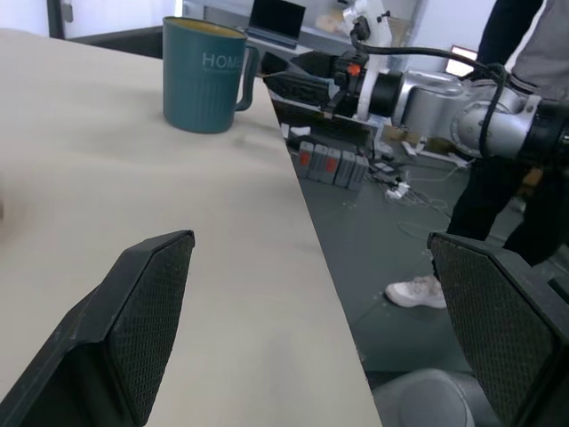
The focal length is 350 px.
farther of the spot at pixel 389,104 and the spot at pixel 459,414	The spot at pixel 389,104.
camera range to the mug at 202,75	34.8 cm.
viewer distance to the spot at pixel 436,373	33.6 cm.
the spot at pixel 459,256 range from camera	8.6 cm.
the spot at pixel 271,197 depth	30.7 cm.
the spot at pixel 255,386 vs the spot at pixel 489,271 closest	The spot at pixel 489,271.
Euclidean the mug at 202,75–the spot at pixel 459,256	32.7 cm.
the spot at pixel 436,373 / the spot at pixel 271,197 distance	23.3 cm.
